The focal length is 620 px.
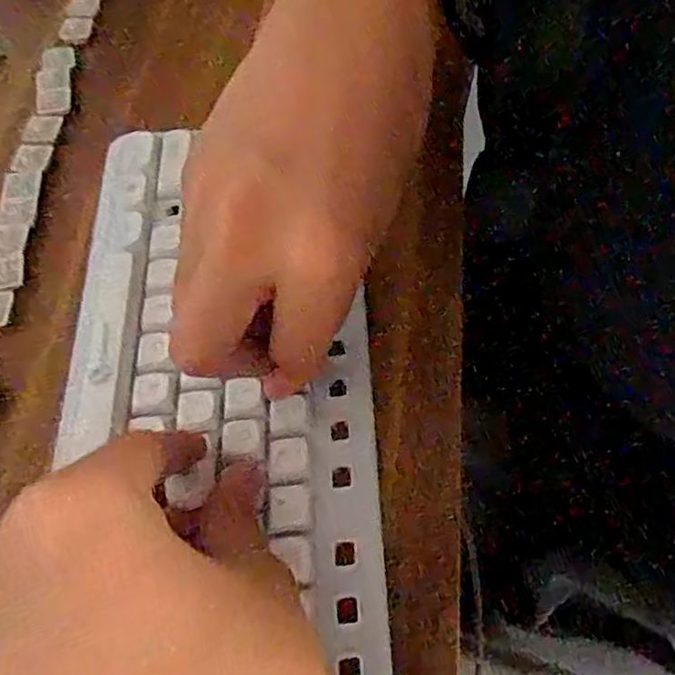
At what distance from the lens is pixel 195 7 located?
0.423 m

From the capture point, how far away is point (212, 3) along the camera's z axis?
1.400 ft

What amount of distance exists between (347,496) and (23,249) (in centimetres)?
20.5

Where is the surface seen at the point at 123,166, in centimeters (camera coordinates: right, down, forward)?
(-10.6, -8.8, 32.4)

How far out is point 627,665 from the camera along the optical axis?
0.331 m

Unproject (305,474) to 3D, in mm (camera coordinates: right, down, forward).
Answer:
(-11, 53, 253)

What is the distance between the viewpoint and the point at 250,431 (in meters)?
0.263

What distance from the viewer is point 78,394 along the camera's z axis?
0.272m

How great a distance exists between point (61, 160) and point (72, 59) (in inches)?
3.07

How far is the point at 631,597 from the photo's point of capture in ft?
1.054

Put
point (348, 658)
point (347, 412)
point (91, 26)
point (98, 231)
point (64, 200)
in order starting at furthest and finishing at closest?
point (91, 26) → point (64, 200) → point (98, 231) → point (347, 412) → point (348, 658)

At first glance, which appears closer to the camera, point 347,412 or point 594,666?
point 347,412

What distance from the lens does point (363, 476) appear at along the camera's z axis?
0.252m

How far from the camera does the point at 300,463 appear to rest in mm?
255

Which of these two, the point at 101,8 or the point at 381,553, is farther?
the point at 101,8

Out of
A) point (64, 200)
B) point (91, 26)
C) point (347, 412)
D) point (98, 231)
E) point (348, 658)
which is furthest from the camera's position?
point (91, 26)

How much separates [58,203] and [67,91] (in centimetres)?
7.9

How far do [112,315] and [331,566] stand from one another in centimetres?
14.2

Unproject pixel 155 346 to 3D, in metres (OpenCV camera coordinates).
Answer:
(-0.076, 0.003, 0.280)

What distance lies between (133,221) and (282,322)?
135 mm

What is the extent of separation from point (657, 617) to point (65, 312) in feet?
1.113

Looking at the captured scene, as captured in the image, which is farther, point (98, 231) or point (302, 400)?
point (98, 231)

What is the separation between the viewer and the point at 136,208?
313mm
